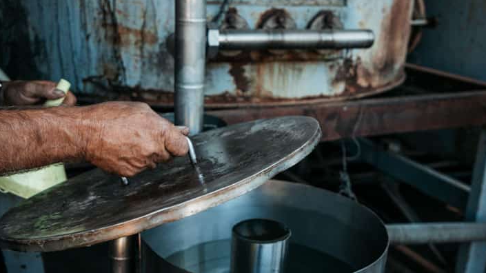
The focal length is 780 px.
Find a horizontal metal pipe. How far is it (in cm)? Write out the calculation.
Position in the image: (291, 39)
Opposite edges: (208, 39), (373, 38)
Size in the image = sqrt((373 - 208)**2 + (39 - 38)**2) = 165 px
Actual size ~ 24.7 cm
Distance = focal length * actual size / size in the image = 780 * 24.7 / 165 = 116.8 cm
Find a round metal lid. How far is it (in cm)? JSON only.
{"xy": [160, 187], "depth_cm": 85.9}
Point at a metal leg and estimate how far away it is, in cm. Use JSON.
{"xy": [479, 213], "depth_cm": 148.8}
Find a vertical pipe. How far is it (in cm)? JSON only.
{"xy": [259, 253], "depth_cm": 92.5}
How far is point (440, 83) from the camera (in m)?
1.56
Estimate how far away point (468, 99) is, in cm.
135.5
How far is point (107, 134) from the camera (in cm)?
80.8
